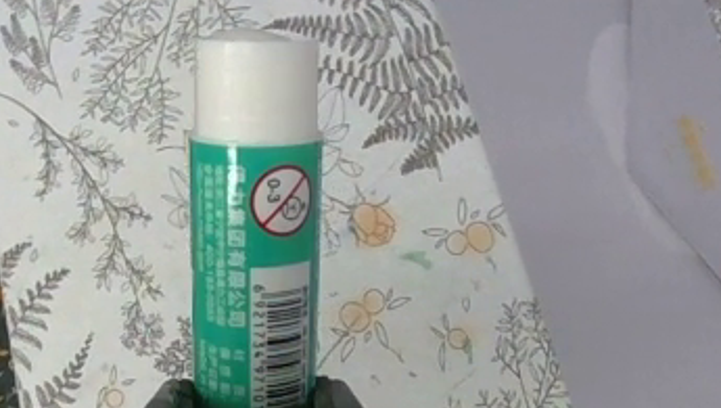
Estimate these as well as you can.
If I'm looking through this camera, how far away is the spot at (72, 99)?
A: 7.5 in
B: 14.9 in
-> B: 14.9 in
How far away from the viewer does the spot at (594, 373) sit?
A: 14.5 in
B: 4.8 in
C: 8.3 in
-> A: 14.5 in
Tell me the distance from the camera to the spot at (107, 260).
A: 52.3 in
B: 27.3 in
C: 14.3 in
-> C: 14.3 in
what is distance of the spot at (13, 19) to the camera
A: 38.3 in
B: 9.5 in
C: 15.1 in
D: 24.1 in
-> C: 15.1 in
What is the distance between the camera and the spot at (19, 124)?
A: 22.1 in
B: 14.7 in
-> B: 14.7 in
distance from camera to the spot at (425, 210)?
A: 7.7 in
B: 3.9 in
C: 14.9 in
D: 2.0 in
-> C: 14.9 in
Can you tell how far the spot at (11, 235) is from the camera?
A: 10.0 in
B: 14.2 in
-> B: 14.2 in
